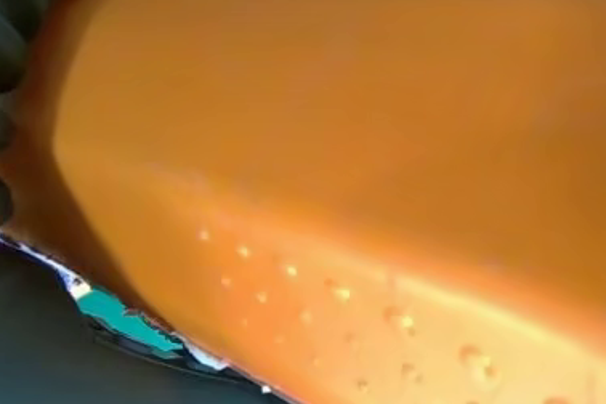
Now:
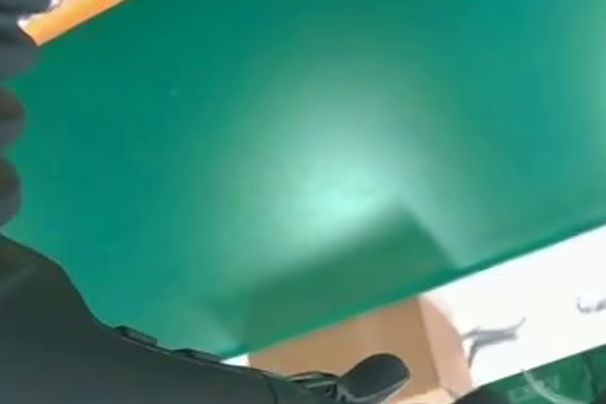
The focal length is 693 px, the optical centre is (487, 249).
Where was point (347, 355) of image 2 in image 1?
out of view
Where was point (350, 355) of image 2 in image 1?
out of view
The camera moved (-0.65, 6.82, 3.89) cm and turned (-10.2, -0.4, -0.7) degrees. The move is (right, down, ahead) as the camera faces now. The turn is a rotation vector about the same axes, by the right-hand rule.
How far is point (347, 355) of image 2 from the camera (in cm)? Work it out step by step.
Match in image 1: out of view, so can't triangulate
Depth by eye ≈ 76.9 cm
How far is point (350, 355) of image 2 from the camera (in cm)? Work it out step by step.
Match in image 1: out of view, so can't triangulate
Depth by eye ≈ 77.0 cm
